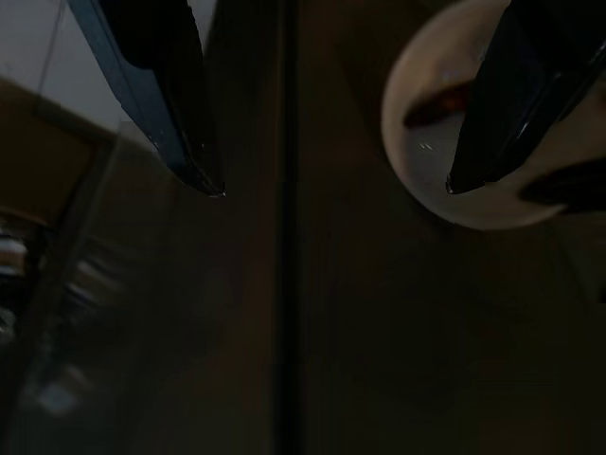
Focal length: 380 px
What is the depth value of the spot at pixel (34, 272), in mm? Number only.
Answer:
837
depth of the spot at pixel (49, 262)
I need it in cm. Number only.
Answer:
78.8
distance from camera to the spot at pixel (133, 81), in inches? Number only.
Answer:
2.6
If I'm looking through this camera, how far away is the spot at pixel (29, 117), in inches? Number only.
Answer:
34.0
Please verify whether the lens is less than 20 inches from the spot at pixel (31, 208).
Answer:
No.
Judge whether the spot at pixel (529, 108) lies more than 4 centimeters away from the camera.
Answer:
Yes.
